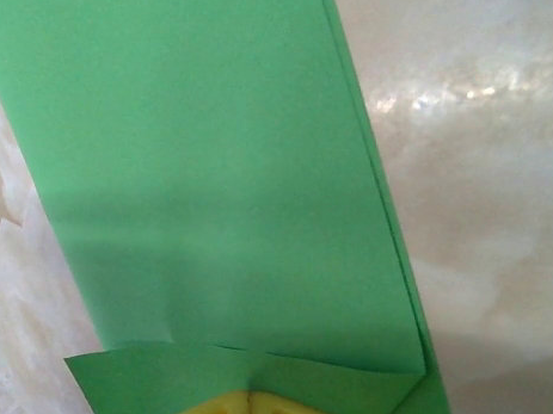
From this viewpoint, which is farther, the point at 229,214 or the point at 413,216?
the point at 229,214

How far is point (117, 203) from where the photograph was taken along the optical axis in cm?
10.2

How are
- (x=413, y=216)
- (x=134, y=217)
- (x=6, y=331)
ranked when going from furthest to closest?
(x=6, y=331), (x=134, y=217), (x=413, y=216)

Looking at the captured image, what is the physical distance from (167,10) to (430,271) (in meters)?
0.055

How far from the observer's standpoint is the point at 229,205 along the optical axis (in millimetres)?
78

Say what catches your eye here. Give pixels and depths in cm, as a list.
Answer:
- long green strip (200, 162): 8.0 cm

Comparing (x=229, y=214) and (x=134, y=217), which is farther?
(x=134, y=217)

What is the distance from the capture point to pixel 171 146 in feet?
0.275

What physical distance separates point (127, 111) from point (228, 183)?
0.028m

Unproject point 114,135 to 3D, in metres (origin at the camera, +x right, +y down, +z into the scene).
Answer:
(-0.033, -0.015, 0.095)

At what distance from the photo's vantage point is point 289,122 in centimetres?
6.5

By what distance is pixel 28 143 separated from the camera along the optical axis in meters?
0.126

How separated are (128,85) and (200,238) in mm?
31

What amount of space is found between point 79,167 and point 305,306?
0.067 metres

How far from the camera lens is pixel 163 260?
9.7cm

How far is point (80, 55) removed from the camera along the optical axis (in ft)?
0.310

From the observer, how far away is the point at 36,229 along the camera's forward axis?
0.463 feet

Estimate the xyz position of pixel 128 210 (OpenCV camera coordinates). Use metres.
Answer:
(-0.032, 0.001, 0.100)
